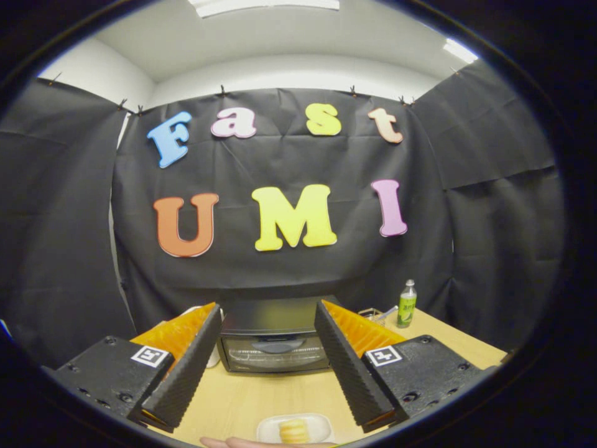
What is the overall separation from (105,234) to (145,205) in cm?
26.9

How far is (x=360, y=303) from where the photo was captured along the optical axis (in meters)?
0.822

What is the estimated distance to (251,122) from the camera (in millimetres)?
902

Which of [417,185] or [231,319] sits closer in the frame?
[231,319]

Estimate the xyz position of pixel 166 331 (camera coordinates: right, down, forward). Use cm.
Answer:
(-7.1, 6.9, 8.0)

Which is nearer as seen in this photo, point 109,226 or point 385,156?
point 109,226

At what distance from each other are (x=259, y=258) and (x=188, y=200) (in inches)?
17.38

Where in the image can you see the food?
[294,431]

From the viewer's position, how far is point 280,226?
846 millimetres

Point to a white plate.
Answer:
(265, 430)

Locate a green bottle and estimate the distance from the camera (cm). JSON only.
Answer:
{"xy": [407, 305], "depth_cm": 55.8}

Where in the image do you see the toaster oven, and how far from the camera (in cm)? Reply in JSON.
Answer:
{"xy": [274, 340], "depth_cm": 35.6}

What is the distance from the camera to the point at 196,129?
34.23 inches

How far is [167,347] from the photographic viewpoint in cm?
6.6

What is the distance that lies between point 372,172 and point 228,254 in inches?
31.61

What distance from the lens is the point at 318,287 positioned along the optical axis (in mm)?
790

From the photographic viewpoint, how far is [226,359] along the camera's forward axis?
0.343 m

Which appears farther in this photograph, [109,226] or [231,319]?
[109,226]

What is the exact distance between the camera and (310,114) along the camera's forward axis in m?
0.947

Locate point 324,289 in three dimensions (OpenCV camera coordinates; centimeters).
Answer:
(11.2, 30.6, 79.3)

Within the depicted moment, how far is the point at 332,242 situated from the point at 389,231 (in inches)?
11.23
